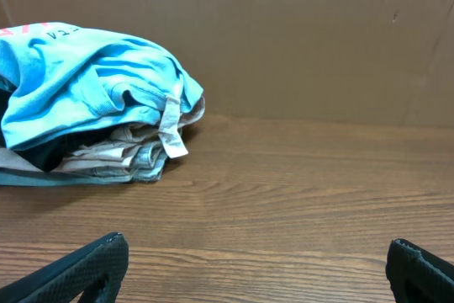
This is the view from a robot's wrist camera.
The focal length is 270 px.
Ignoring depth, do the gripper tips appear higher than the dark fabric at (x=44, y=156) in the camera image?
no

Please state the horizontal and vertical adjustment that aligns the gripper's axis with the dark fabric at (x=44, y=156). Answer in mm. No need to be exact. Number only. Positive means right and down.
-230, 59

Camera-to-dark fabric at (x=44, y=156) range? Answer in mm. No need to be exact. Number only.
289

